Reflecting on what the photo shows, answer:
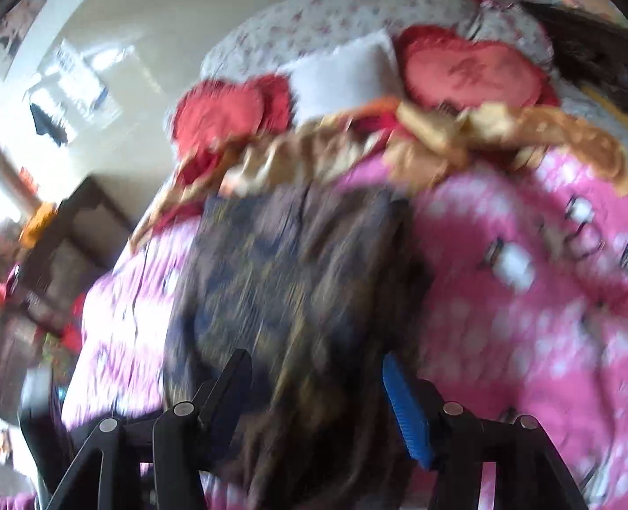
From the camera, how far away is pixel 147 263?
0.378 metres

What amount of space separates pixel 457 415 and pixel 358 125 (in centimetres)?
37.0

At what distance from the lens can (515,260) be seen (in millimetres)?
172

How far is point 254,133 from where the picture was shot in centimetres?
61.0

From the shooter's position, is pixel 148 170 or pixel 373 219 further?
pixel 148 170

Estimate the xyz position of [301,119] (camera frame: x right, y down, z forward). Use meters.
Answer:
(-0.028, -0.322, 0.590)

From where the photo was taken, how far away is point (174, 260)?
343 millimetres

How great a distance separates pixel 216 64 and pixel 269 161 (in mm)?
667

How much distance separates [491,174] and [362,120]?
7.49 inches

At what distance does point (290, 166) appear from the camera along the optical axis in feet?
1.046

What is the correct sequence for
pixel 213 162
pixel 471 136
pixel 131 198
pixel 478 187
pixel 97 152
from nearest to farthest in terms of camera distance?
pixel 478 187 < pixel 471 136 < pixel 213 162 < pixel 97 152 < pixel 131 198

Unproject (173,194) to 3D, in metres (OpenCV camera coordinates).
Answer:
(-0.222, -0.102, 0.390)

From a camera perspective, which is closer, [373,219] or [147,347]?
[373,219]

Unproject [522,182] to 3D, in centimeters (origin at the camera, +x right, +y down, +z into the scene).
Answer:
(28.1, -10.9, 28.3)

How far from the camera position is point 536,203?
9.94 inches

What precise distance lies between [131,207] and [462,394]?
1.955m

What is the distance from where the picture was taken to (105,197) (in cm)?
143.2

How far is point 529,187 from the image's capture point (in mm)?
276

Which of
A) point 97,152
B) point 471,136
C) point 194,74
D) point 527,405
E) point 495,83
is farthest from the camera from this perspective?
point 97,152

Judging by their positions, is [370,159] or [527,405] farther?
[370,159]

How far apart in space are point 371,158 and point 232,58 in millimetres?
677

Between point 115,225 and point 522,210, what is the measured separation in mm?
2169

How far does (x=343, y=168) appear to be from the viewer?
0.317m
